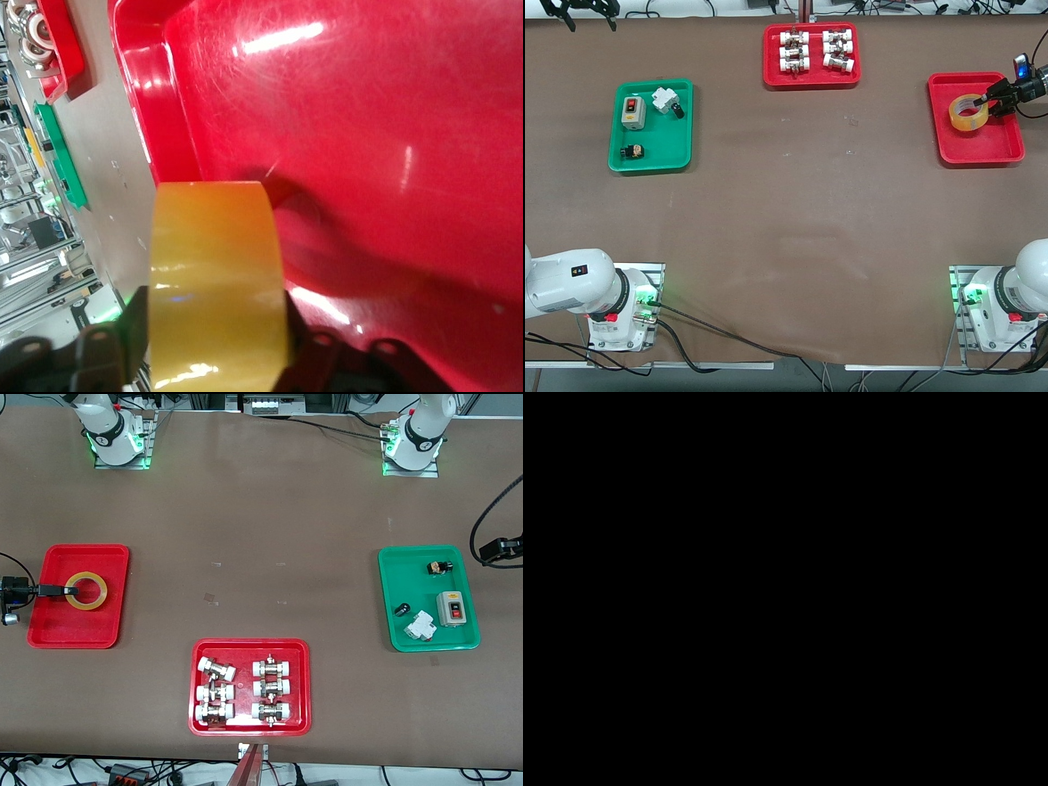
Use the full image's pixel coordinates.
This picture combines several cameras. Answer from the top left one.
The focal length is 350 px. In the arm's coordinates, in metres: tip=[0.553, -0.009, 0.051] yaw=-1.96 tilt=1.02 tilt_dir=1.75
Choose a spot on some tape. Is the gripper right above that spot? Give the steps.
Tape: at (216, 268)
Where the gripper would land: (298, 255)
Error right in the image: about 0.018 m, after correcting for the viewing angle (in raw pixels, the point is left of the landing spot)
Error up in the image: about 0.048 m, after correcting for the viewing angle (in raw pixels, the point is below the landing spot)
Image right, in the arm's axes = (cos(yaw), sin(yaw)) = (cos(-1.96), sin(-1.96)) = (-0.379, -0.925)
Image up, in the arm's axes = (-sin(yaw), cos(yaw)) = (0.925, -0.379)
Move = error right * image right + error up * image up = 0.018 * (-0.379, -0.925) + 0.048 * (0.925, -0.379) = (0.038, -0.035) m
Target = tip + move = (0.553, -0.009) + (0.038, -0.035) = (0.591, -0.044) m
Length of the move = sqrt(0.038^2 + (-0.035)^2) = 0.052 m
Lined up (within 0.02 m)? 0.052 >= 0.02, so no
